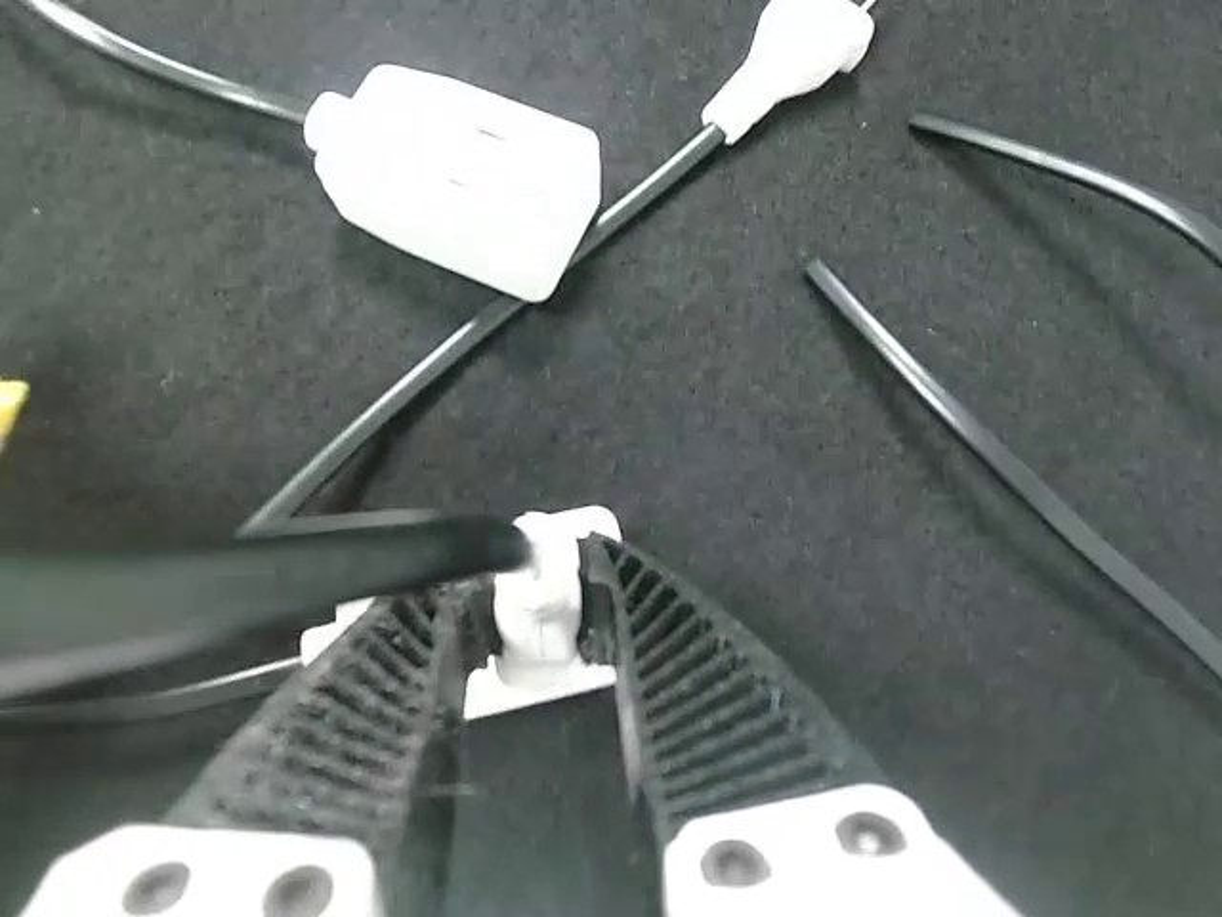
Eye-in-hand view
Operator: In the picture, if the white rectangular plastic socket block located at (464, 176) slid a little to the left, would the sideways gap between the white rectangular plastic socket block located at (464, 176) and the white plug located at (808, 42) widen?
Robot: yes
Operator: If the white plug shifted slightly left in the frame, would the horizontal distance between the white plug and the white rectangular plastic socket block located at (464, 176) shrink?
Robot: yes
